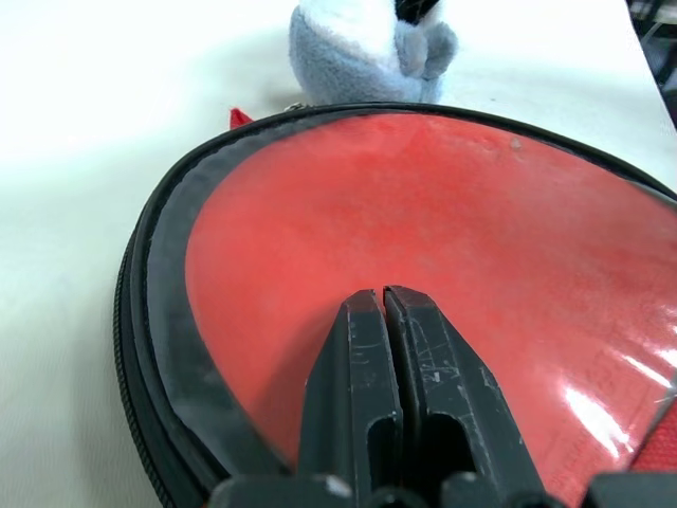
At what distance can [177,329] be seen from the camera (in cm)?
9.4

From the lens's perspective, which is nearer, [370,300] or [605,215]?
[370,300]

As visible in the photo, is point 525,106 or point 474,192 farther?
point 525,106

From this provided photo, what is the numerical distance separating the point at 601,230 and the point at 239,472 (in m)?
0.131

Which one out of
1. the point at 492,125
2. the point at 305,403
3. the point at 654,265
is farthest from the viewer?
the point at 492,125

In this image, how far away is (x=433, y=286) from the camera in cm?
12.1

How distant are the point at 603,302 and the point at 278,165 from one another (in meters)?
0.110

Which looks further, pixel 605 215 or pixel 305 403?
pixel 605 215

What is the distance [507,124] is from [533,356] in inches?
4.33

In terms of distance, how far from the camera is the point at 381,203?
0.467ft

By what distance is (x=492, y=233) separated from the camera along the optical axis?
0.445 ft

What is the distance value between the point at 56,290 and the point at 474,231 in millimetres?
142

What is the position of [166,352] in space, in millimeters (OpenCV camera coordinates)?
(-37, 20, 89)

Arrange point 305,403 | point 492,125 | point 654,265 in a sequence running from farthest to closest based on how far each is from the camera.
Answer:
point 492,125, point 654,265, point 305,403

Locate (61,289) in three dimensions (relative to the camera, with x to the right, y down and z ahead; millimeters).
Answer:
(-95, 11, 140)

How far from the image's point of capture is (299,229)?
0.130m

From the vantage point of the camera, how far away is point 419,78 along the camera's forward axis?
191 mm

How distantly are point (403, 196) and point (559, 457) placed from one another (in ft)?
0.294

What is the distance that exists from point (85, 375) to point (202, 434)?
0.062 metres

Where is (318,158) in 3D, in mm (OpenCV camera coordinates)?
(-8, -37, 151)

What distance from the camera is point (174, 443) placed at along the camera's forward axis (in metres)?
0.075

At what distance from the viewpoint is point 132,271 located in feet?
0.332

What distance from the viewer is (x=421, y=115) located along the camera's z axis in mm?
165
